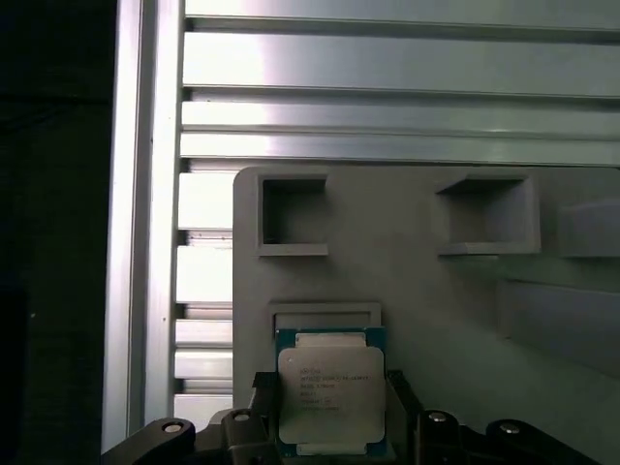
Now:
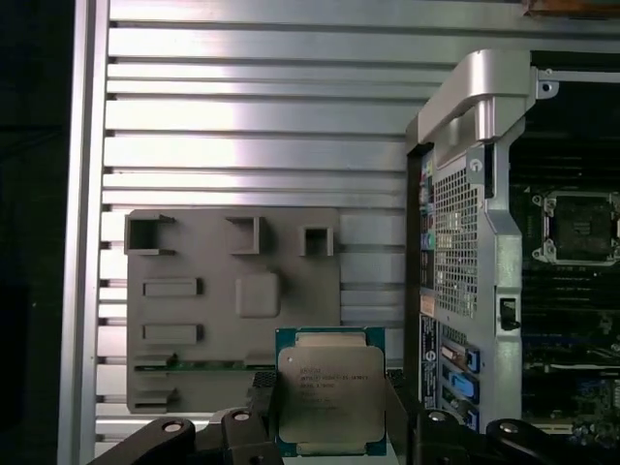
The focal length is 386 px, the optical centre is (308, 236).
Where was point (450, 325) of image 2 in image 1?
out of view
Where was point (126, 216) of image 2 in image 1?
[250, 173]
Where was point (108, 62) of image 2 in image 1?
out of view
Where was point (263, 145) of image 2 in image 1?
[481, 52]
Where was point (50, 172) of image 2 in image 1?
[53, 157]
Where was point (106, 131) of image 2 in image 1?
[185, 22]
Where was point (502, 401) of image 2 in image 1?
out of view
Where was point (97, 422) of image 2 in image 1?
out of view
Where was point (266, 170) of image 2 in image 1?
[489, 97]
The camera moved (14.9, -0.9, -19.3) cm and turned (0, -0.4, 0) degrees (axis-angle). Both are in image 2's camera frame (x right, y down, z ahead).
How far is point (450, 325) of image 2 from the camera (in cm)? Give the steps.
In image 1: out of view, so can't triangulate
Estimated depth ≈ 30.6 cm
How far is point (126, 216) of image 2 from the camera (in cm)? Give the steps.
In image 1: (250, 173)
Lens distortion: small
With the camera's turn undone = (250, 173) rotated by (0, 0.4, 0) degrees = (253, 173)
Disparity in x = 253 - 126 = 127 px
Pixels from centre = 253 - 308 = -55 px
Depth = (focal length * move right - pixels from centre * move ahead) / disparity = (386 * 14.9 - (-55) * (-19.3)) / 127 = (5751.4 - 1061.5) / 127 = 4689.9 / 127 = 36.9 cm
